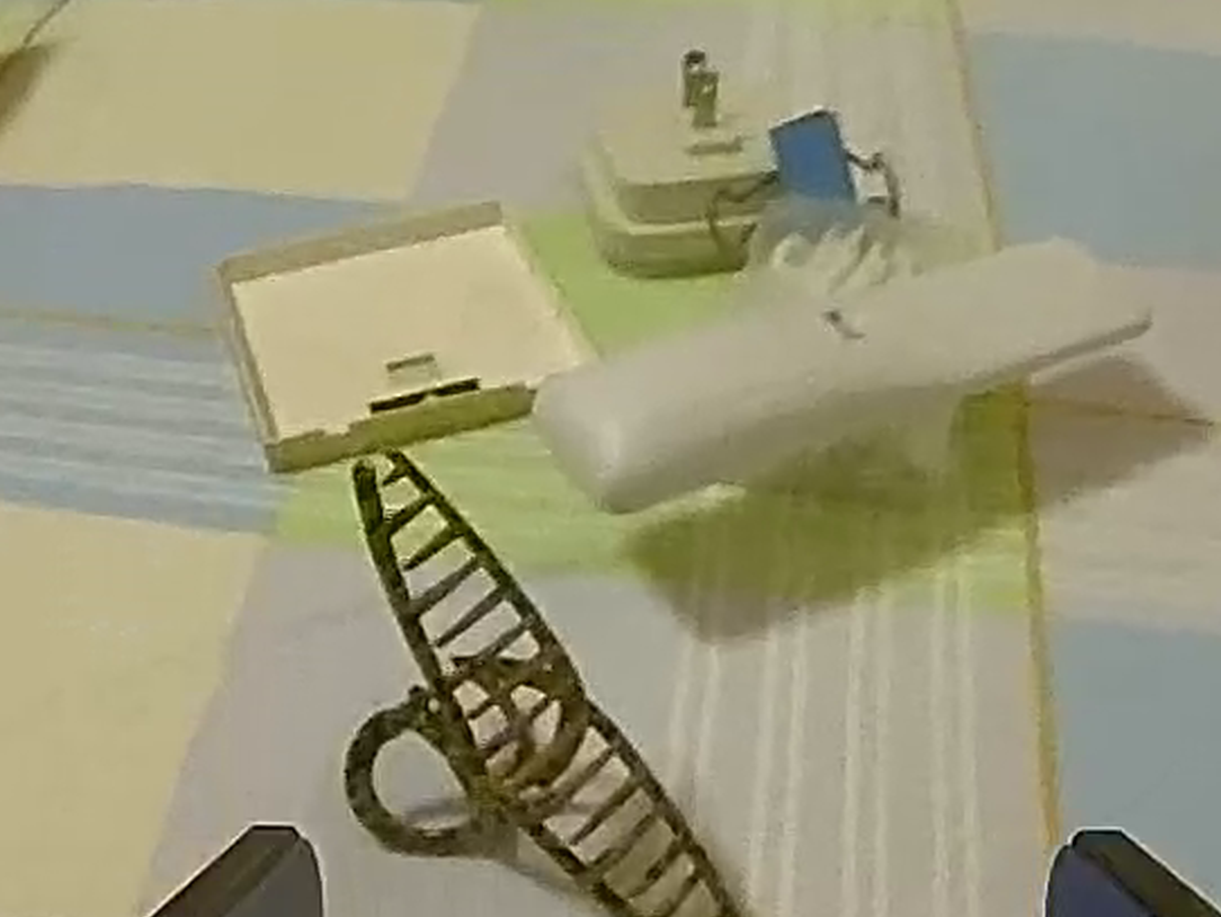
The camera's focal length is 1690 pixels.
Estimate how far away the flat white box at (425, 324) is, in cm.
44.4
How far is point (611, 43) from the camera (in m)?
0.56
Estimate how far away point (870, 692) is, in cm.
33.6
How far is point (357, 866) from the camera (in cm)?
30.2
